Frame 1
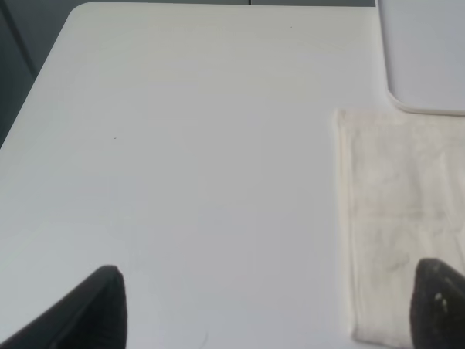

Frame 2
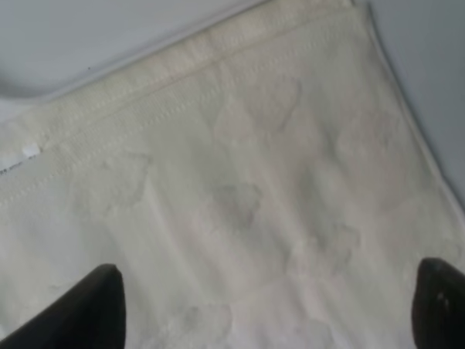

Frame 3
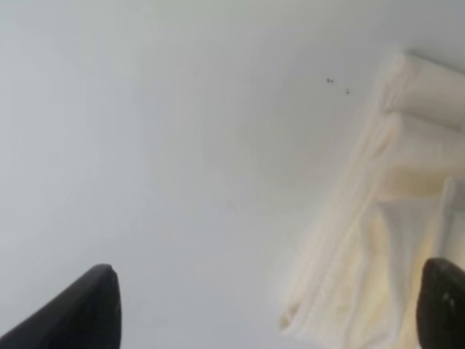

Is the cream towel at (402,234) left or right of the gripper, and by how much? 0.062 meters right
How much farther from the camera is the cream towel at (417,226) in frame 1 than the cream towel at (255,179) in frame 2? 0.181 meters
